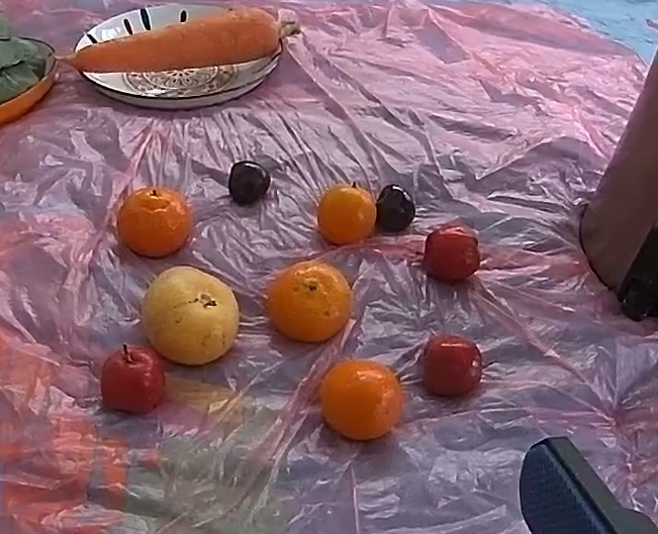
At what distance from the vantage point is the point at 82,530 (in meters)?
0.24

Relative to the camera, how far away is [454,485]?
0.910 feet

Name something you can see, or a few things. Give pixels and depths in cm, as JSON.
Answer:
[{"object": "pink plastic sheet", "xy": [350, 106], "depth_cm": 48.9}, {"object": "yellow pear", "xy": [191, 313], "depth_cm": 30.5}, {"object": "carrot", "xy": [184, 46], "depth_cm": 50.2}]

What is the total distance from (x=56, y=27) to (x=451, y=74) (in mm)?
400

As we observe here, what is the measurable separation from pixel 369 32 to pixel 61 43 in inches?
12.52

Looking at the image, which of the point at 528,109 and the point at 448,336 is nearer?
the point at 448,336

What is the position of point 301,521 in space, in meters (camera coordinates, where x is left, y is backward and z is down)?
(0.010, -0.259, 0.113)

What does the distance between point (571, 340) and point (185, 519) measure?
0.24 meters

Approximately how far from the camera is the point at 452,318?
0.36 metres

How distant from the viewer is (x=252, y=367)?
1.056 feet

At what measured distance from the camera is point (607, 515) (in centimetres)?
8.6

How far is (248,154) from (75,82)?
20.2cm

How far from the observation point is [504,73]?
1.843 feet

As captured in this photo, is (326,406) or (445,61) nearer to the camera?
(326,406)

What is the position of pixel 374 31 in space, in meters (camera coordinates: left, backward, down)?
(-0.052, -0.619, -0.246)

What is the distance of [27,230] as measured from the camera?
0.35 metres

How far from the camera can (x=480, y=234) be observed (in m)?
0.40

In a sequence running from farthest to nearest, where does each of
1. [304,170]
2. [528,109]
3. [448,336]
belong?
[528,109] > [304,170] > [448,336]
